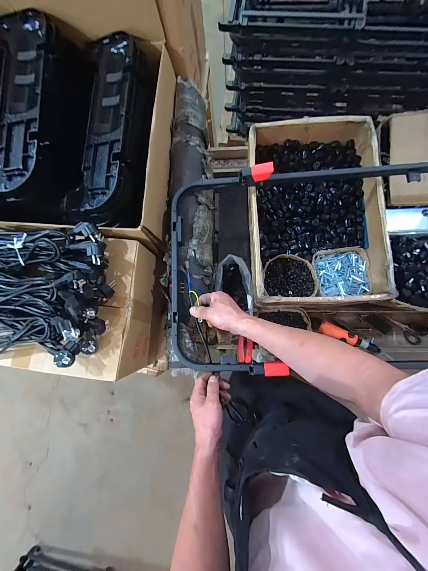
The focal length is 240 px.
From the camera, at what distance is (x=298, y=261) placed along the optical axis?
74.4 centimetres

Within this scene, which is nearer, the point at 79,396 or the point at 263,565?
the point at 263,565

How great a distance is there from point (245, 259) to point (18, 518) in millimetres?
2346

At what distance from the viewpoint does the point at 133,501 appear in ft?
4.54

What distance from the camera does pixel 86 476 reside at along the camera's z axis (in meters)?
1.46

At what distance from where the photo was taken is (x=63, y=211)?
2.092 ft

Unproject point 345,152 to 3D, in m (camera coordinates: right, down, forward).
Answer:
(0.434, -0.439, 0.786)

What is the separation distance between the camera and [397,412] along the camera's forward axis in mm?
285

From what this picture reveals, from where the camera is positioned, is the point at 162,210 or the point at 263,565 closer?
the point at 263,565

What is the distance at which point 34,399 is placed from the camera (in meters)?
1.52

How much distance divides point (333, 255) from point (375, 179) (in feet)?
0.76

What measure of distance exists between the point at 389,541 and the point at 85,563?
2.03 metres

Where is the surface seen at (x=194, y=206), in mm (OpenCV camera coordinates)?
(-56, -225, 676)

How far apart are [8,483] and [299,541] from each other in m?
2.30

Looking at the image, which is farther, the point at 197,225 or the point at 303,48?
the point at 303,48

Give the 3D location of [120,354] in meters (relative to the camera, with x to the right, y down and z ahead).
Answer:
(-0.221, 0.162, 0.564)

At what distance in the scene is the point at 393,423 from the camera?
0.936 feet

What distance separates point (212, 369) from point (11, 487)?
6.889 ft

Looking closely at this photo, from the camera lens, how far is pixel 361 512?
0.725ft

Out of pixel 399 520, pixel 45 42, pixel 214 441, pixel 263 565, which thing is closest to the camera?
pixel 399 520

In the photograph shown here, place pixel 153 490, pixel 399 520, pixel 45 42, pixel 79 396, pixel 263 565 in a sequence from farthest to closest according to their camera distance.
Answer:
pixel 79 396
pixel 153 490
pixel 45 42
pixel 263 565
pixel 399 520

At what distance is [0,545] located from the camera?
61.49 inches

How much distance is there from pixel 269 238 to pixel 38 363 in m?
0.72
